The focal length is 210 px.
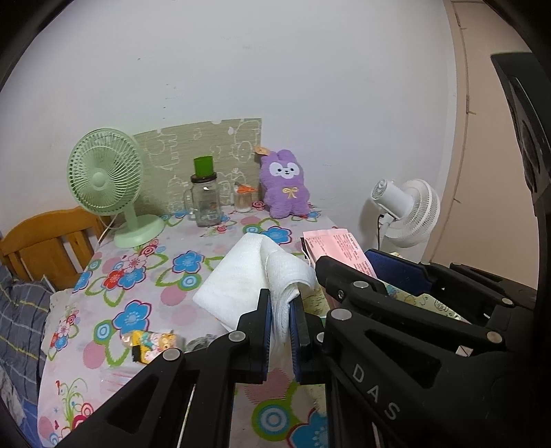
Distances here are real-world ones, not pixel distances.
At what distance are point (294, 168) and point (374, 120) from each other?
1.375 ft

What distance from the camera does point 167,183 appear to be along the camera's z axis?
23.69 inches

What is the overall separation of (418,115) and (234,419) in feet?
3.85

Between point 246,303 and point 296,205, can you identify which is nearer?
point 246,303

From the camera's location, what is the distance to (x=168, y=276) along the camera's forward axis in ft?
1.29

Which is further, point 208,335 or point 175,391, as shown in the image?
point 208,335

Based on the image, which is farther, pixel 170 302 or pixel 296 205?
pixel 296 205

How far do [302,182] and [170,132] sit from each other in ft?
1.45

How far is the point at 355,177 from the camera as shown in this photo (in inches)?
31.01

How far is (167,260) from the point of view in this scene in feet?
1.44

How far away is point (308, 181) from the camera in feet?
2.43

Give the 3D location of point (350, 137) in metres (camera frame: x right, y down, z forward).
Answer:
(0.272, -0.386, 0.693)

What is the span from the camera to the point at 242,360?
0.07 meters

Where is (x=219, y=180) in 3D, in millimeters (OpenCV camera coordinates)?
(-190, -196, 653)

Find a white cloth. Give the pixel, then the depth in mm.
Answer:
[256,276], 128 mm

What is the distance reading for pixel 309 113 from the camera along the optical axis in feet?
2.00

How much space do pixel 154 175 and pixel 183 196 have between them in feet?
0.40

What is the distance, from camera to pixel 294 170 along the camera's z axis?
613 mm
